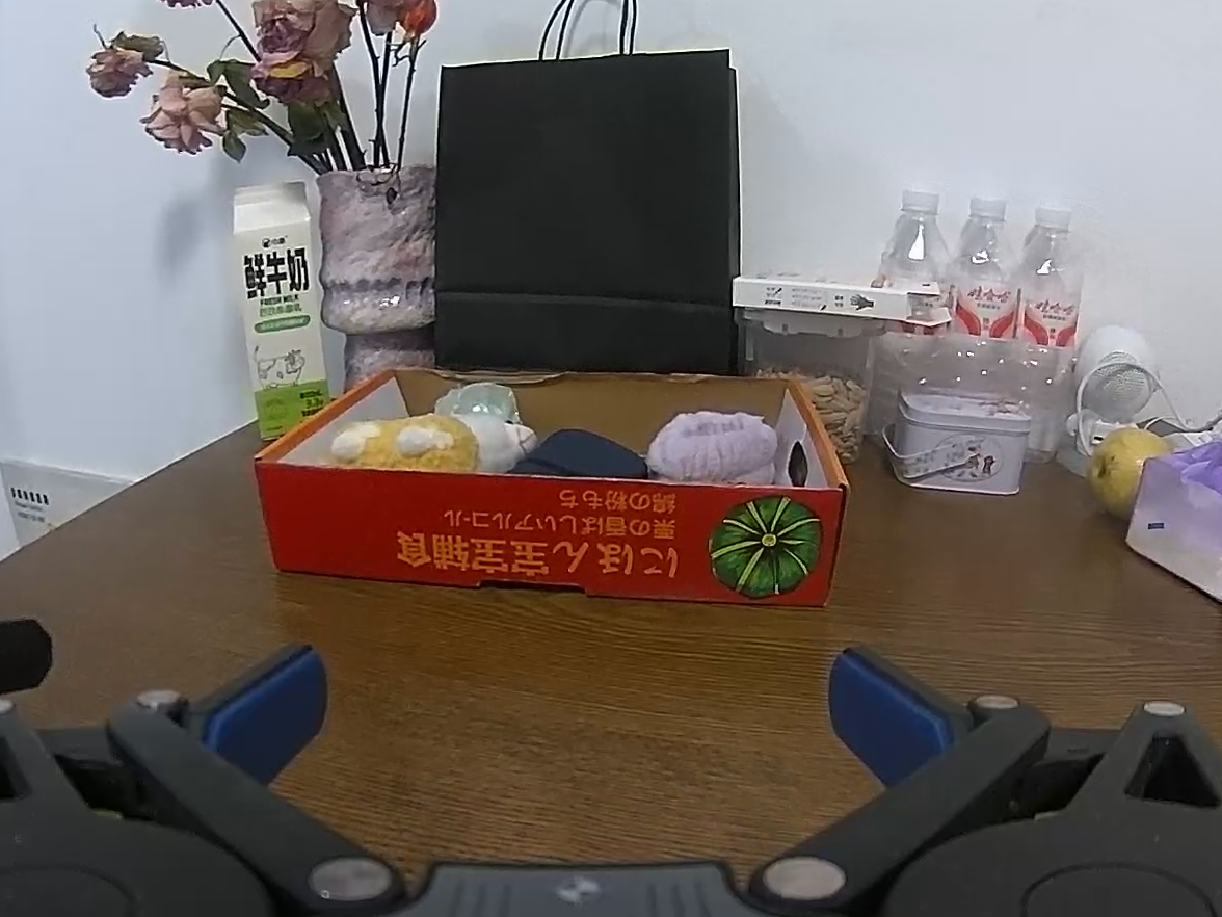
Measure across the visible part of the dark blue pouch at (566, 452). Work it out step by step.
True size ≈ 7.6 cm
Edge pixels: (526, 451), (639, 455)
Size in the image = √((639 − 526)² + (455 − 451)²) = 113 px
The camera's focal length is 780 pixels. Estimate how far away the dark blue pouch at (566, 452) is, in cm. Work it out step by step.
Distance = focal length × true size ÷ size in the image = 780 × 7.6 ÷ 113 = 52.5 cm
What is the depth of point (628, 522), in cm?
39.4
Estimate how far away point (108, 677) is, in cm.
33.2
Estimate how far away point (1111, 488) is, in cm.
47.2
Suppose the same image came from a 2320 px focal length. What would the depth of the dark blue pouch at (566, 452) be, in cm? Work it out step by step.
Distance = focal length × true size ÷ size in the image = 2320 × 7.6 ÷ 113 = 156.0 cm
